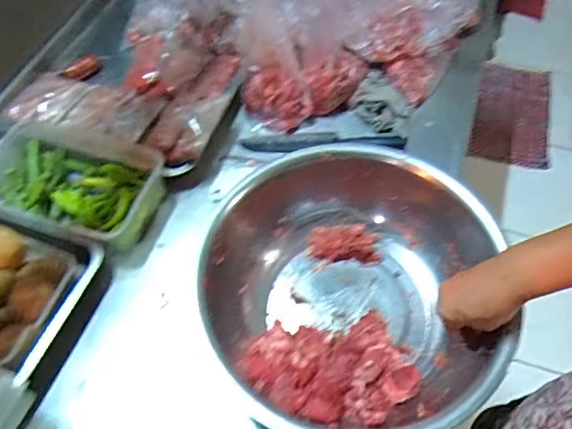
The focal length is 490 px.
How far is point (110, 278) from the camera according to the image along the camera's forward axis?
0.696 metres

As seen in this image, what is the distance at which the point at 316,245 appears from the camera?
0.711 meters

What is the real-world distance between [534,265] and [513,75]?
4.908 feet

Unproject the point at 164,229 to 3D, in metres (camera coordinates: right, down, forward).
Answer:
(-0.185, 0.023, 0.746)

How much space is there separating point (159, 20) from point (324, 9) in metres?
0.361

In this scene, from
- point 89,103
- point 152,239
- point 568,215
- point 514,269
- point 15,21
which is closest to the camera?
point 514,269

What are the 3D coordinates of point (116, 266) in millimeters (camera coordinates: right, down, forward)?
(-241, 73, 703)

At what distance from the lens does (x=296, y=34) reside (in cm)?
83.5

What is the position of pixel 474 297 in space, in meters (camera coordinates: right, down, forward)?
(0.197, 0.086, 0.503)

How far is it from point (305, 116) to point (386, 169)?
229mm

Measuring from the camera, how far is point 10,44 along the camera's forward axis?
1144 millimetres

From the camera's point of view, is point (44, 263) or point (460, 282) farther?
point (44, 263)

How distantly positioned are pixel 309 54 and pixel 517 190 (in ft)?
3.310

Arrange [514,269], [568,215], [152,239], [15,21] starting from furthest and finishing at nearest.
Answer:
[568,215] → [15,21] → [152,239] → [514,269]

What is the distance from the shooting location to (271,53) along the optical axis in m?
0.796

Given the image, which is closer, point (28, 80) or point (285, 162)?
point (285, 162)

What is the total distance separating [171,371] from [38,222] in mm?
282

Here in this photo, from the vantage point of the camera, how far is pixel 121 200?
2.414 ft

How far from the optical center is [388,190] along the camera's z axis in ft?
2.239

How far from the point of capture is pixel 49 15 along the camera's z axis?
43.74 inches

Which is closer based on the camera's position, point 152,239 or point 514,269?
point 514,269

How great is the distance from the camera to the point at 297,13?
80.1 cm

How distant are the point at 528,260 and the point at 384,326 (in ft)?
0.753
